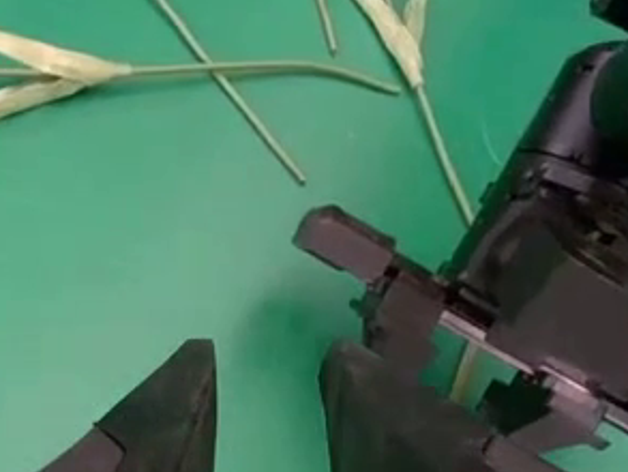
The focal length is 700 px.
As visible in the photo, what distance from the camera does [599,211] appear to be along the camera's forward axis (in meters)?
0.285

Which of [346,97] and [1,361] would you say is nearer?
[1,361]

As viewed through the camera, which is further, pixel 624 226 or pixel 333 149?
pixel 333 149

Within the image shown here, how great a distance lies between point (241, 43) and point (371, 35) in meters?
0.097

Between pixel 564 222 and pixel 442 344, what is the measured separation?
0.110 metres

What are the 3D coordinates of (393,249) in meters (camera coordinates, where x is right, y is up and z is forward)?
(0.032, -0.006, 0.305)

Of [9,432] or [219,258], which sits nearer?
[9,432]

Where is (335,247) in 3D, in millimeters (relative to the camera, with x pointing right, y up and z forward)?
(7, -5, 295)

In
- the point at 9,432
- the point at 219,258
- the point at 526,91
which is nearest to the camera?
the point at 9,432

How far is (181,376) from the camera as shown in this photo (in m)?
0.087

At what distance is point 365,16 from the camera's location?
49.5cm

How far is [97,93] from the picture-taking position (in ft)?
1.248

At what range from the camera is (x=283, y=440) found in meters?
0.315

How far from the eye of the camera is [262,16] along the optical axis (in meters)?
0.461

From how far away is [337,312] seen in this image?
14.20 inches

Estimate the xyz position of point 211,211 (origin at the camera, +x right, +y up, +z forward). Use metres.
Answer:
(-0.055, 0.013, 0.366)

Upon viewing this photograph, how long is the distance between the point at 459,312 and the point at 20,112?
0.244 meters

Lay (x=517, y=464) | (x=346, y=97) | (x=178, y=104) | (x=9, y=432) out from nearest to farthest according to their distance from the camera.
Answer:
(x=517, y=464), (x=9, y=432), (x=178, y=104), (x=346, y=97)

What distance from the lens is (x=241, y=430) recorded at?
31.0 cm

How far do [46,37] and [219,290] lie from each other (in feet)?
0.614

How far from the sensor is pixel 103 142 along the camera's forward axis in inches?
14.33

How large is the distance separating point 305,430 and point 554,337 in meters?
0.113
